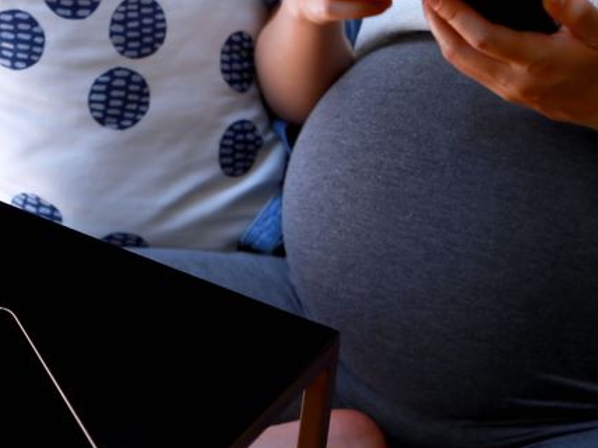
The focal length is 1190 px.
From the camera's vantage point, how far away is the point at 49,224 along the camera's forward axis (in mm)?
960

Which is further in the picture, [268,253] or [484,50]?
[268,253]

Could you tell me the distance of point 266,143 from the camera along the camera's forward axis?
1.28 meters

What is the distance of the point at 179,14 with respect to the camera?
46.6 inches

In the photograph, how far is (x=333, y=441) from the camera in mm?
1059

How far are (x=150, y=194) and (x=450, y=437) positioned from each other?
0.38 m

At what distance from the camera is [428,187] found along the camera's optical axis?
106 cm

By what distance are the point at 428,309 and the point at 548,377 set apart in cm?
12

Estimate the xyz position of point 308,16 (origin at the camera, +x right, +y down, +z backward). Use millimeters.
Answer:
(8, -190, -1085)

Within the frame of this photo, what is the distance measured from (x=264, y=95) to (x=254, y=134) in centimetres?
5

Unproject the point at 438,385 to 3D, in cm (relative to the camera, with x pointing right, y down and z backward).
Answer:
(12, 14, -107)

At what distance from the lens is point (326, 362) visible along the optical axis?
86cm

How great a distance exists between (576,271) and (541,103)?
15 centimetres

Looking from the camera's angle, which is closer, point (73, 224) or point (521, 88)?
point (521, 88)

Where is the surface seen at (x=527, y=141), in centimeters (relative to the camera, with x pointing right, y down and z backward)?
(20, -7, -107)

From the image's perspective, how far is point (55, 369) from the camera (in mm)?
806

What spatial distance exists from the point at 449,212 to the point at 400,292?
0.08m

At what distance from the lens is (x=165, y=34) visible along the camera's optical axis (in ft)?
3.86

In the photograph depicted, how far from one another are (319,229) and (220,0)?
0.28 m

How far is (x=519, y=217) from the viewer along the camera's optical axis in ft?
3.40
